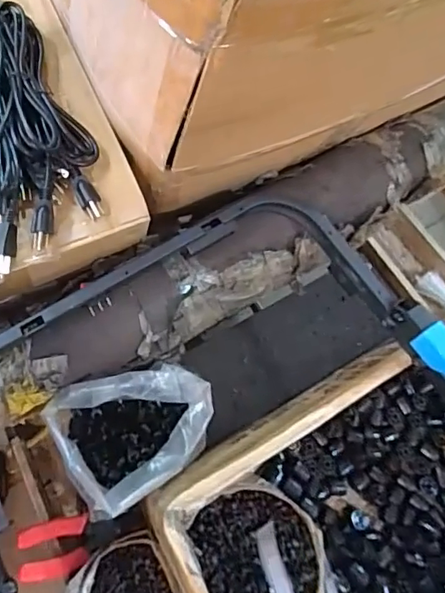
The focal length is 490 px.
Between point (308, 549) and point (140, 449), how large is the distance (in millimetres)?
210

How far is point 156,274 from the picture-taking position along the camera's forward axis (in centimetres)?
60.1

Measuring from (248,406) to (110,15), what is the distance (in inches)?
22.13

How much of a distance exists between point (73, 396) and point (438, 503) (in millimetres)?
489

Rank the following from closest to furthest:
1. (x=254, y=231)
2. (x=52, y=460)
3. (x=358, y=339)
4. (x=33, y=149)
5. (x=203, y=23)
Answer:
(x=203, y=23) → (x=33, y=149) → (x=254, y=231) → (x=52, y=460) → (x=358, y=339)

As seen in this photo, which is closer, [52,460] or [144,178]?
[144,178]

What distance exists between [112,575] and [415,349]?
0.434 m

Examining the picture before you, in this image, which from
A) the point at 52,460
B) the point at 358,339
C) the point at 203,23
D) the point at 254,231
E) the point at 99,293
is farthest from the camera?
the point at 358,339

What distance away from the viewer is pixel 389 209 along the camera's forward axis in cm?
72.4

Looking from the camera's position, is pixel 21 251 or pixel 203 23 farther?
pixel 21 251

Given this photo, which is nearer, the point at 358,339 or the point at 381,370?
the point at 381,370

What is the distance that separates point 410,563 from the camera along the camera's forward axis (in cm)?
77.2

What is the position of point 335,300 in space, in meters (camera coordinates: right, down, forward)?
(0.158, -0.011, 0.857)

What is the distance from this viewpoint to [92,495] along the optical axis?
59.5 centimetres

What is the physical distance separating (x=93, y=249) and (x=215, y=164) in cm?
17.0

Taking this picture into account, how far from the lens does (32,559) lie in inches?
26.55

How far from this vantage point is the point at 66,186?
0.531 m

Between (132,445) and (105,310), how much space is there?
7.71 inches

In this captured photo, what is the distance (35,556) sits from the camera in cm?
67.7

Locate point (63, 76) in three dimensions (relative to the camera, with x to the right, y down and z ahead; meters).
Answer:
(-0.204, -0.285, 0.572)

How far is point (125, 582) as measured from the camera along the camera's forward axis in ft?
2.245

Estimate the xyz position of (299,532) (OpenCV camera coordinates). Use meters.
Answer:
(0.068, 0.250, 0.705)

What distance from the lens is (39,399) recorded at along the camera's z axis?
0.586m
